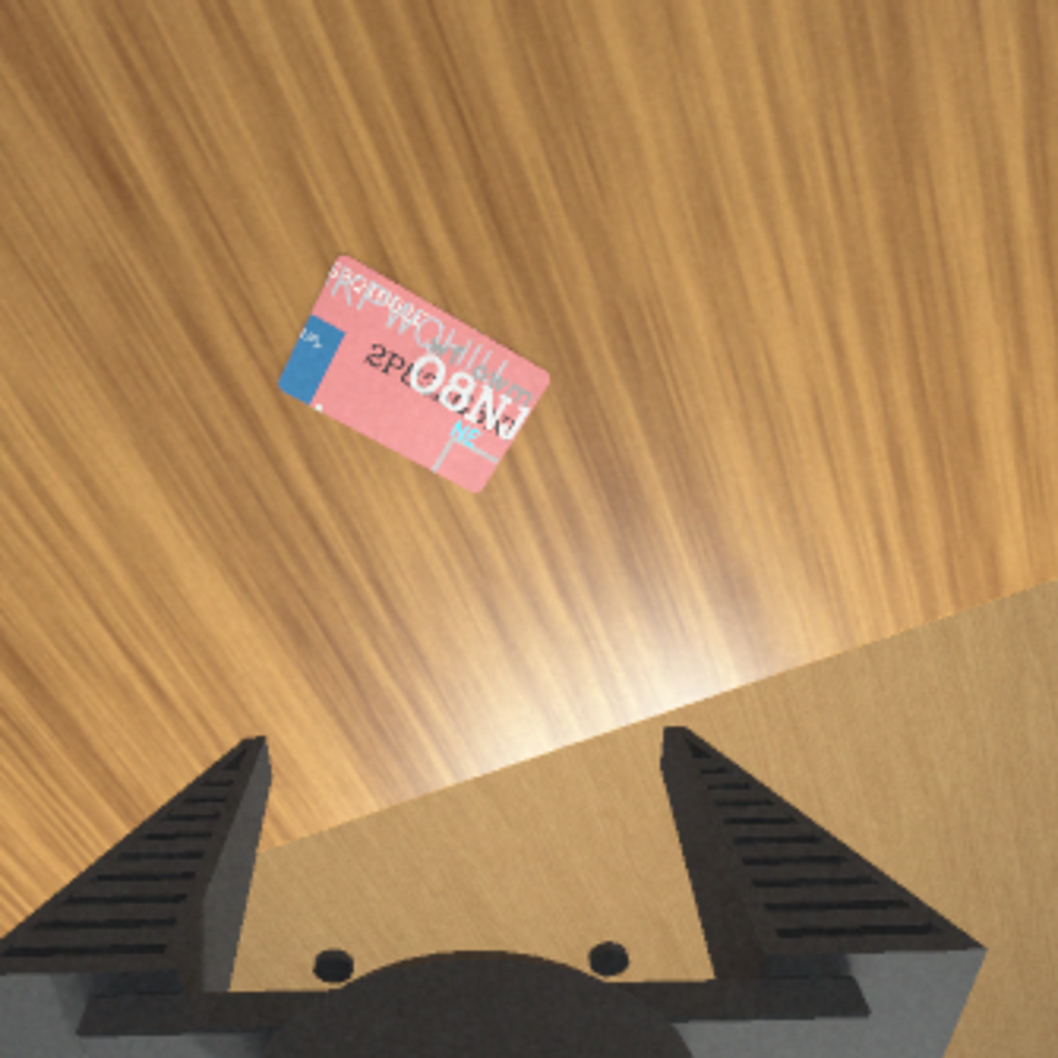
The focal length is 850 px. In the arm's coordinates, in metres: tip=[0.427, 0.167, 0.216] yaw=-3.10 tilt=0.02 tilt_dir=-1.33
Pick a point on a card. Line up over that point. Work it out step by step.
Card: at (412, 377)
Going straight down, the gripper lands at: (459, 455)
Offset right in the picture ≈ -0.017 m
Offset up in the picture ≈ 0.030 m
Picture right, in the arm's axes = (cos(yaw), sin(yaw)) = (cos(-3.10), sin(-3.10)) = (-0.999, -0.042)
Picture up, in the arm's axes = (-sin(yaw), cos(yaw)) = (0.042, -0.999)
Move = offset right × picture right + offset up × picture up = -0.017 × (-0.999, -0.042) + 0.030 × (0.042, -0.999) = (0.018, -0.029) m
New position = tip + move = (0.427, 0.167) + (0.018, -0.029) = (0.445, 0.138) m
Length of the move = √(0.018² + (-0.029)²) = 0.034 m
Lined up before the move (within 0.02 m)? 0.034 ≥ 0.02, so no
